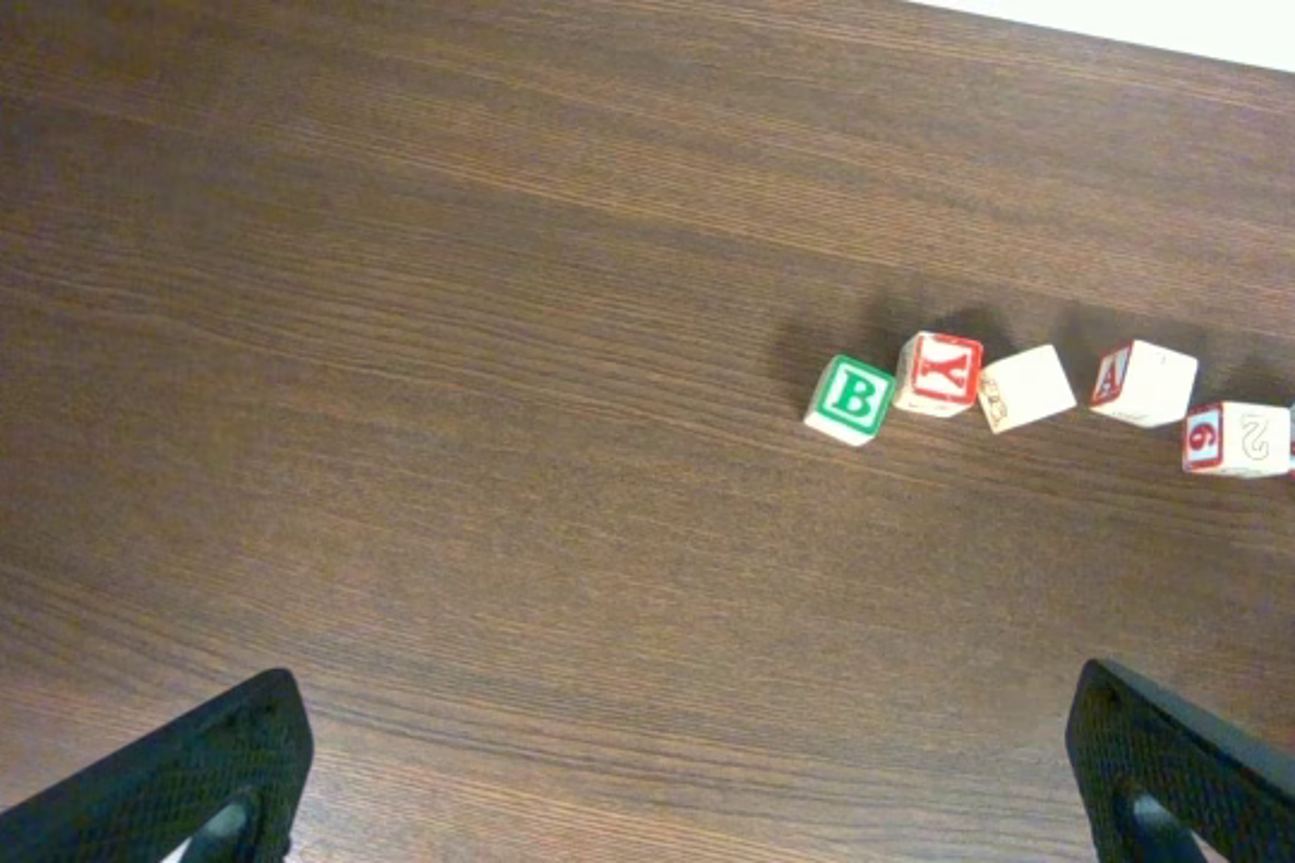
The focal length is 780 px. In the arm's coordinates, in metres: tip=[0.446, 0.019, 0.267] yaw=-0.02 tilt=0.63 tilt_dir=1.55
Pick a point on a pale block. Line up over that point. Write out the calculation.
Pale block: at (1025, 391)
Spot straight below the gripper: (688, 607)
Gap right in the image ≈ 0.151 m
Gap up in the image ≈ 0.099 m
Image right, in the arm's axes = (cos(yaw), sin(yaw)) = (cos(-0.02), sin(-0.02)) = (1.000, -0.020)
Image up, in the arm's axes = (-sin(yaw), cos(yaw)) = (0.020, 1.000)
Move = gap right × image right + gap up × image up = 0.151 × (1.000, -0.020) + 0.099 × (0.020, 1.000) = (0.153, 0.096) m
New position = tip + move = (0.446, 0.019) + (0.153, 0.096) = (0.599, 0.115) m
Distance to move = √(0.153² + 0.096²) = 0.181 m
Lined up to begin with (within 0.02 m)? 0.181 ≥ 0.02, so no
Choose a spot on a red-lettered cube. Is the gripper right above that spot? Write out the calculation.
Red-lettered cube: at (936, 370)
Spot straight below the gripper: (688, 607)
Gap right in the image ≈ 0.110 m
Gap up in the image ≈ 0.107 m
Image right, in the arm's axes = (cos(yaw), sin(yaw)) = (cos(-0.02), sin(-0.02)) = (1.000, -0.020)
Image up, in the arm's axes = (-sin(yaw), cos(yaw)) = (0.020, 1.000)
Move = gap right × image right + gap up × image up = 0.110 × (1.000, -0.020) + 0.107 × (0.020, 1.000) = (0.112, 0.105) m
New position = tip + move = (0.446, 0.019) + (0.112, 0.105) = (0.558, 0.124) m
Distance to move = √(0.112² + 0.105²) = 0.154 m
Lined up (within 0.02 m)? 0.154 ≥ 0.02, so no
